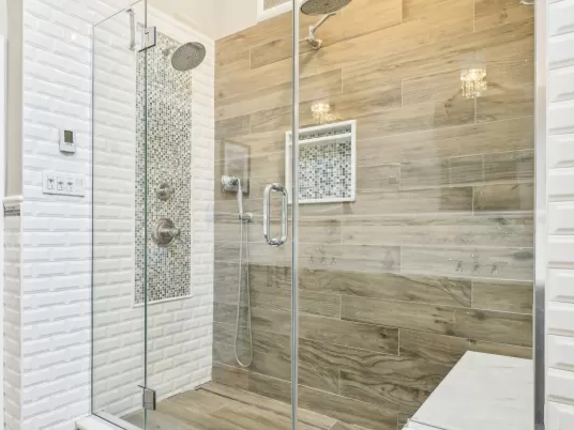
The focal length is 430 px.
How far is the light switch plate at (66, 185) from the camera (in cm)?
210.2
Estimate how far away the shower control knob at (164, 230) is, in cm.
231.6
